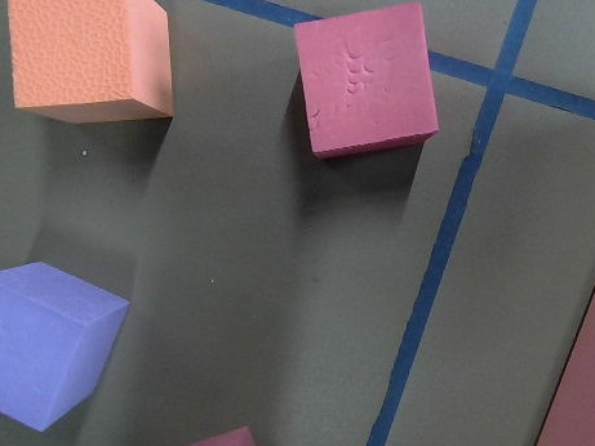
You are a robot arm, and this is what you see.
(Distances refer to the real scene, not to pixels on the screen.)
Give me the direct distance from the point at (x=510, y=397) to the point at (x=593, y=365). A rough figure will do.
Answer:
0.06 m.
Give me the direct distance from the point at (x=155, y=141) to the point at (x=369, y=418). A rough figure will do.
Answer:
0.20 m.
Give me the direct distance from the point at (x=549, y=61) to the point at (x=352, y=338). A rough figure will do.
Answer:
0.19 m.
